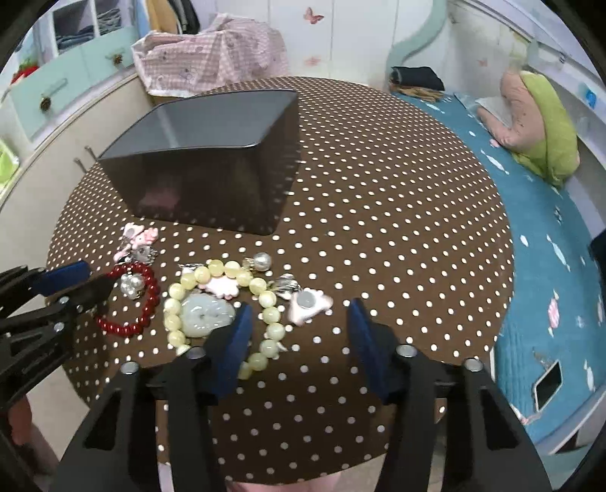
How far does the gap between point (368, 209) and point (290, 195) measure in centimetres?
6.0

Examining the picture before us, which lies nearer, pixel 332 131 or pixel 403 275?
pixel 403 275

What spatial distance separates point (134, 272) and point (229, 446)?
0.129 meters

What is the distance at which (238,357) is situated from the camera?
3.45 inches

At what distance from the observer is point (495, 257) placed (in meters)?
0.139

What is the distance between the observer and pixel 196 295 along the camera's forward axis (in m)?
0.127

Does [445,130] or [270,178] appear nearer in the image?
[270,178]

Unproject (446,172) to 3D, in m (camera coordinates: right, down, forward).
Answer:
(0.151, -0.082, 0.196)

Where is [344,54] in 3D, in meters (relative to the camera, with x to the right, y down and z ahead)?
(0.305, -1.305, 1.117)

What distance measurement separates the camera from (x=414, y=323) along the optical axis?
0.120m

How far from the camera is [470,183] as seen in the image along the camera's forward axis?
18.8cm

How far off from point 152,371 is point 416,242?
0.553 feet

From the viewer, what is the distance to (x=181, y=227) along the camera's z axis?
16.5 cm

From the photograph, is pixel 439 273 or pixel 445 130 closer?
pixel 439 273

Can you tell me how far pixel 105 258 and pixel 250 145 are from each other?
16.2 centimetres

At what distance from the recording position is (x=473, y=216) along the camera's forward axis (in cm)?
16.3

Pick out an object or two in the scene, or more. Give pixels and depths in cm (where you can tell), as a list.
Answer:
- jade pendant (206, 314): 12.0 cm
- white charm (307, 303): 12.7 cm
- phone (547, 384)
- pale yellow bead bracelet (265, 299)
- teal bed (538, 242)

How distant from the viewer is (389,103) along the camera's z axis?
0.300 meters
